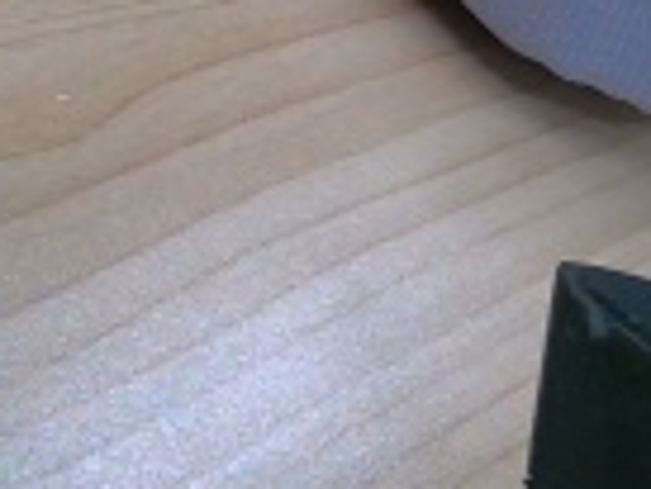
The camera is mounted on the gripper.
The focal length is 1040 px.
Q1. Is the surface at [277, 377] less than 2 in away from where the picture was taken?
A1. nope

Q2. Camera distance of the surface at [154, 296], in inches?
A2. 5.1 in or so.

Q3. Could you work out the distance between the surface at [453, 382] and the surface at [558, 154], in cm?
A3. My estimate is 5.1 cm.

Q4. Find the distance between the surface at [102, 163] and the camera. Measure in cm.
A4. It's 13.9 cm away.

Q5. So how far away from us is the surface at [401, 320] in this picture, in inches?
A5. I'd estimate 5.6 in.

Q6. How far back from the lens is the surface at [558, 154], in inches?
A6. The surface at [558, 154] sits about 6.8 in away.

